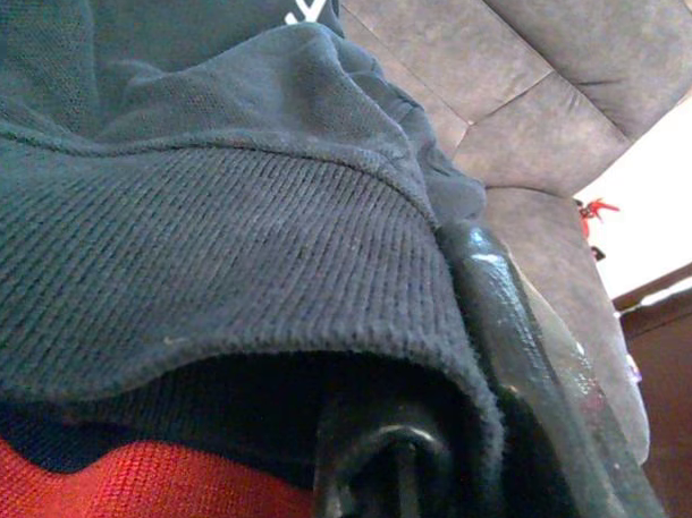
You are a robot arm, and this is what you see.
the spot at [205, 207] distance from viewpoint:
6.6 cm
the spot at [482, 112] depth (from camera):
86.5 cm
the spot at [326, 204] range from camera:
6.7 cm
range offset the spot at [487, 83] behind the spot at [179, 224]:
78.1 cm
